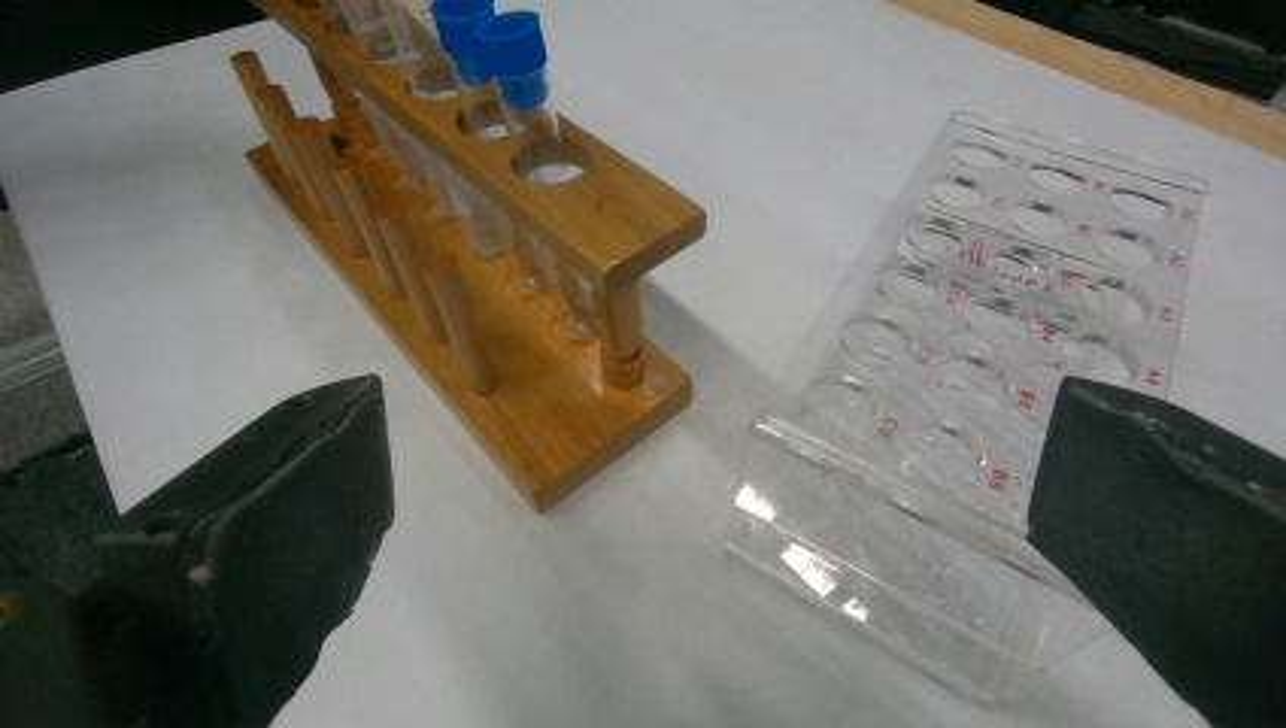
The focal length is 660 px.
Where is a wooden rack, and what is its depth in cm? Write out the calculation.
Location: (559, 401)
Edge pixels: (350, 40), (667, 416)
Size in the image = √((667 - 350)² + (416 - 40)²) = 492 px
Real size ≈ 17.2 cm
Distance from the camera = focal length × real size / size in the image = 660 × 17.2 / 492 = 23.1 cm
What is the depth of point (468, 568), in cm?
19.9
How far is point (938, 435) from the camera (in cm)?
14.8
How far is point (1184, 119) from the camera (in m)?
0.388
